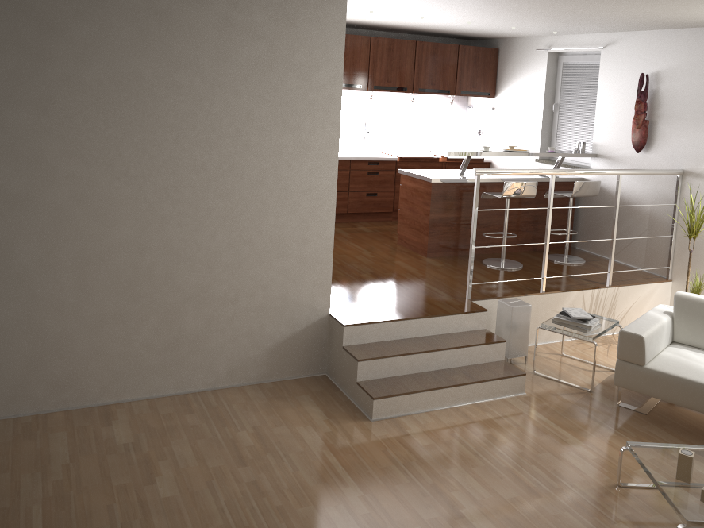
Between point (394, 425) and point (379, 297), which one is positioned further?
point (379, 297)

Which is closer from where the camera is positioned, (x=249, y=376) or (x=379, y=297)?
(x=249, y=376)

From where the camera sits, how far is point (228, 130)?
446 cm

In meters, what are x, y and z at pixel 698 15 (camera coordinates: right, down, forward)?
(2.72, -1.93, 5.19)

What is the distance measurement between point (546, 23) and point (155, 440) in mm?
4988

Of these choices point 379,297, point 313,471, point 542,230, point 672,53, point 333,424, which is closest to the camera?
point 313,471

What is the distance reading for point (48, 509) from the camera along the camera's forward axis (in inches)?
140

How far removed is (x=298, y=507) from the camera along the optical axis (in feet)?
12.0

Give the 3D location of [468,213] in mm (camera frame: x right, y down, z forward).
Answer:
(1174, -510, 6978)

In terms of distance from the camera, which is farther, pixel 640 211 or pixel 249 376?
pixel 640 211

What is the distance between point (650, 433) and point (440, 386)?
1358mm

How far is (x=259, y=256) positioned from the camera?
4.78 meters

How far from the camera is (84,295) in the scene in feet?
14.3

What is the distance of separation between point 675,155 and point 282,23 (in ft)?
13.3

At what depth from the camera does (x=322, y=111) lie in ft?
15.4

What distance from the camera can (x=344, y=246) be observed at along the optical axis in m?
7.16

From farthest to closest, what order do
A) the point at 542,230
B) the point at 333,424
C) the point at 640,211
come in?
the point at 542,230, the point at 640,211, the point at 333,424

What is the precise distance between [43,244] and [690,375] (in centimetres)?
409

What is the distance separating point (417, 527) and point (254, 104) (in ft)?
8.69

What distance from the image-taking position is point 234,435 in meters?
4.32

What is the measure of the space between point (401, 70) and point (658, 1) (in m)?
3.86

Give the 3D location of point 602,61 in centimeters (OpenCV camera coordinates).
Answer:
(265, -212, 708)

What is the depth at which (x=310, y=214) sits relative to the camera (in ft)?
15.9
